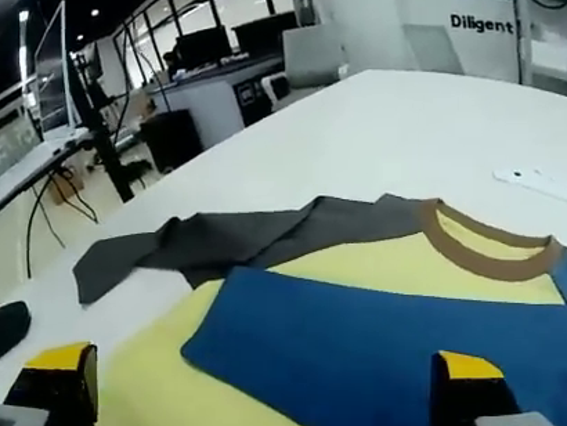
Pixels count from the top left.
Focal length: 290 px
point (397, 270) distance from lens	20.0 cm
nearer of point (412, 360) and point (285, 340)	point (412, 360)
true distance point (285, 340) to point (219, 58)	288.4 cm
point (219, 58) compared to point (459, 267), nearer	point (459, 267)
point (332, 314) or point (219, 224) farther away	point (219, 224)
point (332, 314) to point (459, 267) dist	10.3 cm
